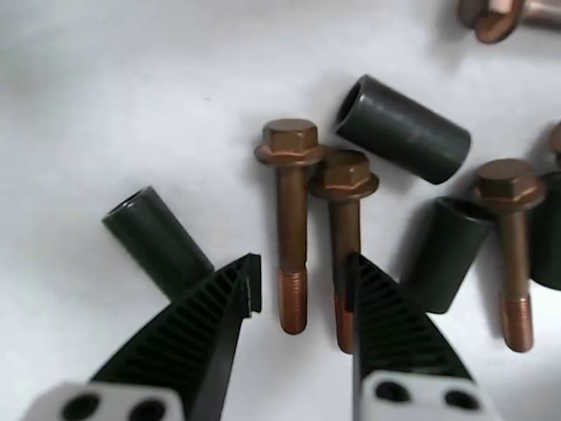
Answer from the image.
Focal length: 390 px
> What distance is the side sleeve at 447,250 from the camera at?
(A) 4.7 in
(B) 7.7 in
A
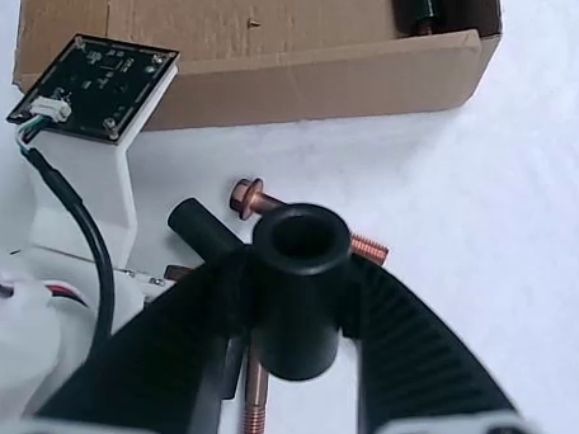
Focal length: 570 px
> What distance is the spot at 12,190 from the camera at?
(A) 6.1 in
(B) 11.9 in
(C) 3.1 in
B
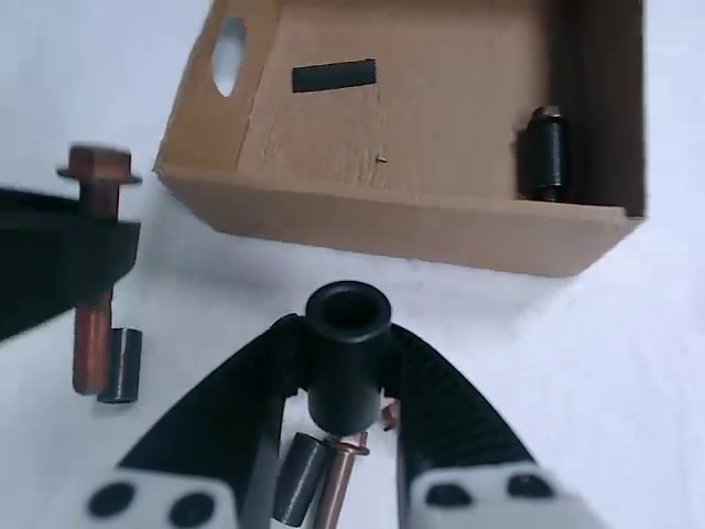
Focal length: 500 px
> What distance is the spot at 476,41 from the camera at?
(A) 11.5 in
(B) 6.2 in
A
